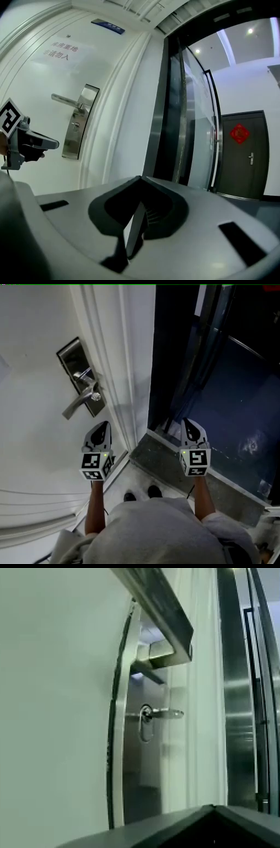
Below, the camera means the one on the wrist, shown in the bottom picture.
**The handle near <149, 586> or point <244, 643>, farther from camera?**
point <244, 643>

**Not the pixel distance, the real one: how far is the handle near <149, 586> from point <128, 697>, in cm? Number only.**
9.2

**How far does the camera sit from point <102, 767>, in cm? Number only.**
14.0

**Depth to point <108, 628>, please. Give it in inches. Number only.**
6.4

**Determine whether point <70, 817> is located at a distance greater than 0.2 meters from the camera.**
no

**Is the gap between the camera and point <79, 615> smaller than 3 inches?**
no

